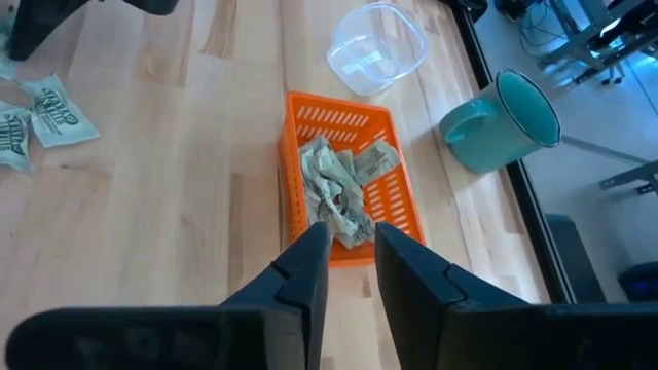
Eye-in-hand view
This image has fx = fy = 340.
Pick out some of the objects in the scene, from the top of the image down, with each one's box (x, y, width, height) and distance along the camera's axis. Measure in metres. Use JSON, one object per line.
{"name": "clear plastic container", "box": [327, 3, 101, 93], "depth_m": 0.466}
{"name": "teal mug", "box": [437, 70, 123, 104], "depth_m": 0.370}
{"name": "white paper packet", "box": [19, 74, 81, 74], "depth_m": 0.240}
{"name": "orange plastic basket", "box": [280, 92, 145, 174], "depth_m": 0.337}
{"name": "white paper packet", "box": [354, 139, 47, 47], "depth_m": 0.321}

